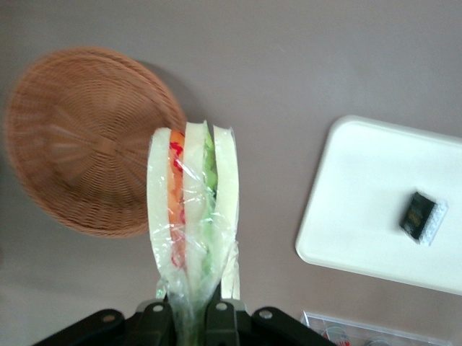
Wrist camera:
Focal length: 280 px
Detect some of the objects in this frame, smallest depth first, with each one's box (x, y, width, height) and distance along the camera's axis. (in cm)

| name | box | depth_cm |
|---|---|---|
| brown wicker basket | [5, 48, 181, 189] | 45.8 |
| white tray | [296, 116, 166, 179] | 46.5 |

